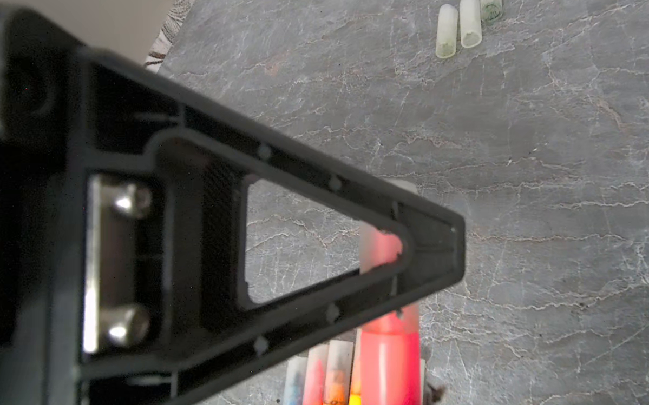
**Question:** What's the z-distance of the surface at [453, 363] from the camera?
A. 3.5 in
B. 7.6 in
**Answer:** B.

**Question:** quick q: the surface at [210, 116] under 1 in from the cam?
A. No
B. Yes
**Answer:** A.

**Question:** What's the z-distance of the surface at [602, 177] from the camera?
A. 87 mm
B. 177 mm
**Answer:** B.

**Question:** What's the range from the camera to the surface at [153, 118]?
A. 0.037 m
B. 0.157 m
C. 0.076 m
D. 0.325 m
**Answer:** C.

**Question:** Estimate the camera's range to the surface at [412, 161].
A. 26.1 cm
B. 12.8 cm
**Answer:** A.

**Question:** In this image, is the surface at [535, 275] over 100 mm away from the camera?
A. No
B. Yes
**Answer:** B.

